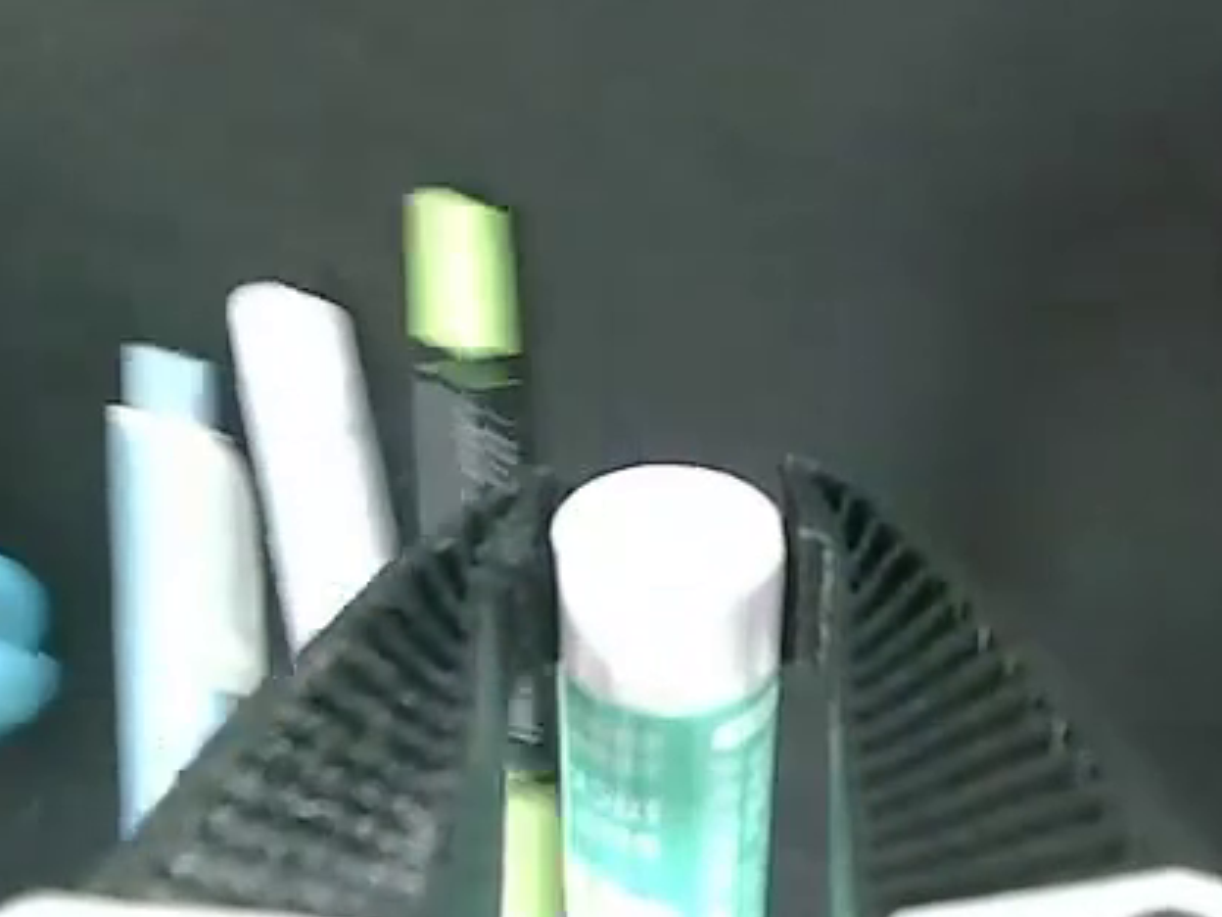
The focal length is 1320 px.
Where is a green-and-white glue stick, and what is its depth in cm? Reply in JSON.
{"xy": [662, 727], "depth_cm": 12.3}
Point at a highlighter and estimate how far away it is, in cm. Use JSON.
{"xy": [459, 271], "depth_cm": 22.9}
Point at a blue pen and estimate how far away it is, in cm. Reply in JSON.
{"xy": [163, 524], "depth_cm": 22.2}
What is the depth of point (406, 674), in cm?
10.3
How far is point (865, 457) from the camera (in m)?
0.232
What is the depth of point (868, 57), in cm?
23.6
